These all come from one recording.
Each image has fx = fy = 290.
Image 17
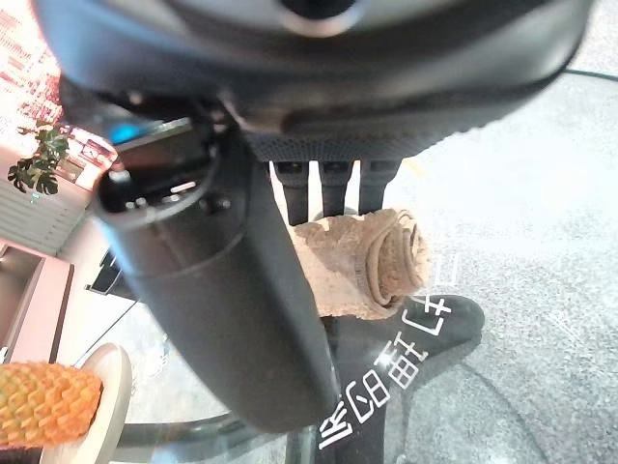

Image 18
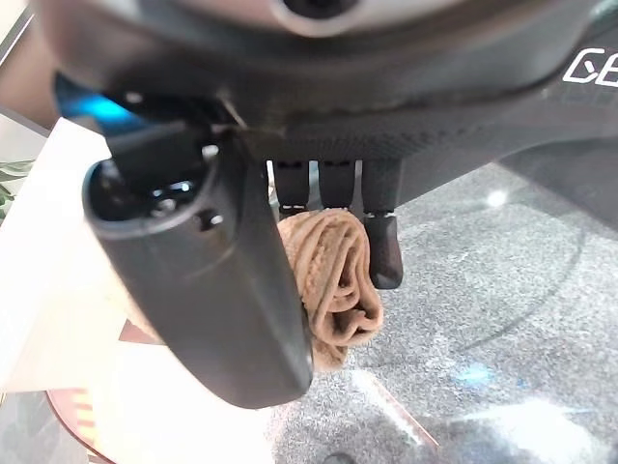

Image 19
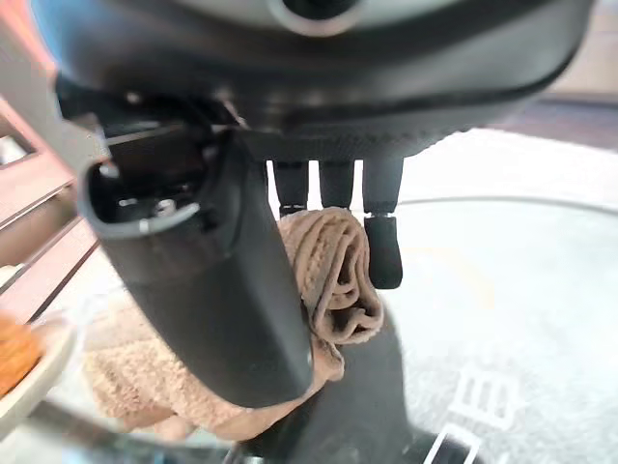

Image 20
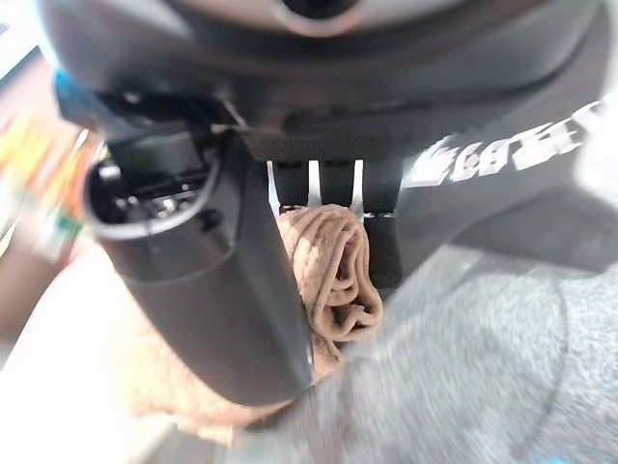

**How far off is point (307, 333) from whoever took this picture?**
93 millimetres.

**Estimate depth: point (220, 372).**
82 millimetres.

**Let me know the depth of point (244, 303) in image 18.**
66 millimetres.

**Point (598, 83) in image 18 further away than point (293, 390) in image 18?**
Yes.

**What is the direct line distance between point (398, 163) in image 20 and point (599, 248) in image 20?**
98 millimetres.

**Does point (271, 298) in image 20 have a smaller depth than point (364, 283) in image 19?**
Yes.

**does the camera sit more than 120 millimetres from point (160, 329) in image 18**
No.

